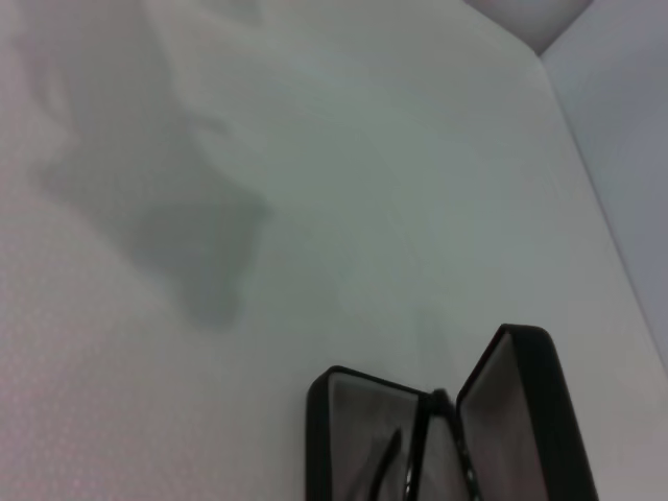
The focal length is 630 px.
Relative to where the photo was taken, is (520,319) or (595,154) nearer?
(520,319)

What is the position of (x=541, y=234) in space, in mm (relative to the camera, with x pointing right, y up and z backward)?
(134, 12, -425)

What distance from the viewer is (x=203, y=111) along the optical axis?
0.290m

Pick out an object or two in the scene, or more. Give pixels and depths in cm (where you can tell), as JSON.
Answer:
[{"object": "case", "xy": [522, 401], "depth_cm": 20.2}, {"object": "glasses", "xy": [388, 461]}]

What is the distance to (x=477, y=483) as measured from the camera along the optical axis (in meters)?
0.233

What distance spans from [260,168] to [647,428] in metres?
0.271

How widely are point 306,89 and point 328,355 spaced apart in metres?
0.164

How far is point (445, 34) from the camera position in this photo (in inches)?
20.37

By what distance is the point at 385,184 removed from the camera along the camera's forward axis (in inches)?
13.65

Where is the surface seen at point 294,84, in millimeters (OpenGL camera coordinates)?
(-25, 92, -347)

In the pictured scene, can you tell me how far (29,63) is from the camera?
24.5cm

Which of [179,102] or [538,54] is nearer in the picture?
[179,102]

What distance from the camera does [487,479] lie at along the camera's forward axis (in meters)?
0.225

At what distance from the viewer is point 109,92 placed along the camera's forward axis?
0.858 ft

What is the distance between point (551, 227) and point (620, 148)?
4.81 inches

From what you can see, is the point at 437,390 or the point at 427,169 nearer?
the point at 437,390

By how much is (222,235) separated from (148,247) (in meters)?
0.034

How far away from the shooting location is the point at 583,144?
53.9 cm
